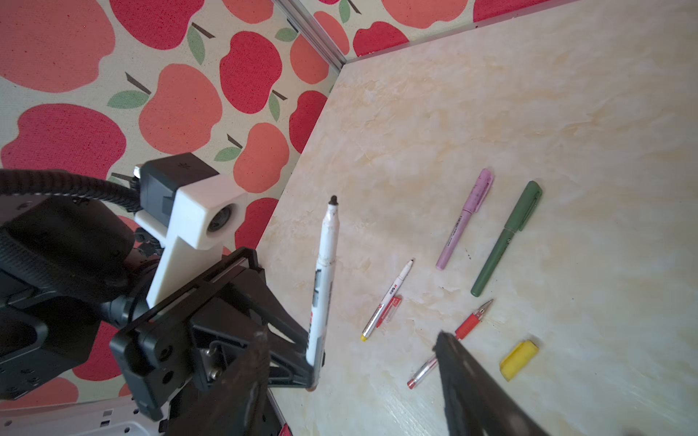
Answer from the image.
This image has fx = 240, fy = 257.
If the red cap near (392,307) were moved halfway toward the dark green pen near (506,238), would it then be left of the dark green pen near (506,238) in the camera's view? yes
If the arm picks up objects in order from the right of the image to the left, which does it grab first, the dark green pen near (506,238) or the red cap near (392,307)? the dark green pen
Which is nearer to bumping into the top border of the picture: the red cap near (392,307) or the lilac pen near (464,218)? the lilac pen
